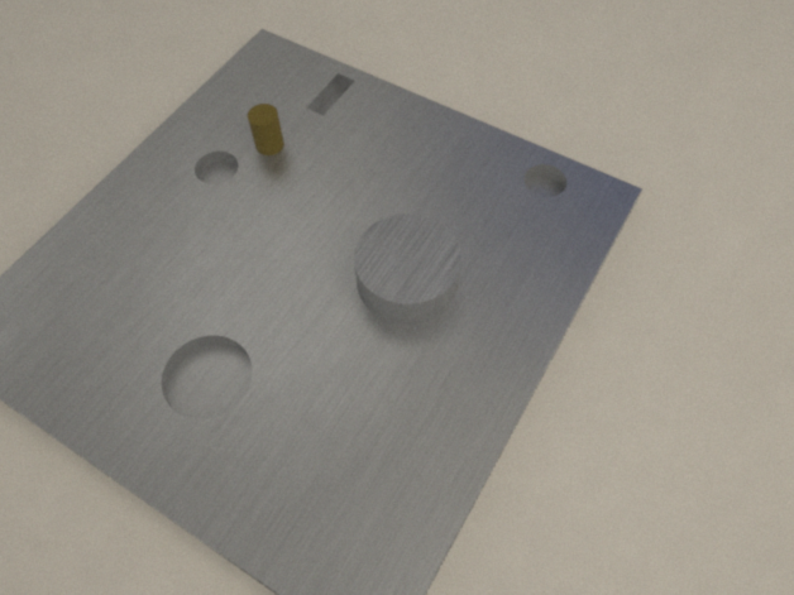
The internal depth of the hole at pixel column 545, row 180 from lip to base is 7 mm.
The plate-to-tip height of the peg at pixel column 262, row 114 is 19 mm.
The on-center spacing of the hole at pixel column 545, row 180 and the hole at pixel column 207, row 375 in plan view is 165 mm.
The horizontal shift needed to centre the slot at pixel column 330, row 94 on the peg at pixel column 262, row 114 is 42 mm.
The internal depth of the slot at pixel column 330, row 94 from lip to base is 7 mm.
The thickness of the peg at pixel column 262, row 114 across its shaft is 13 mm.
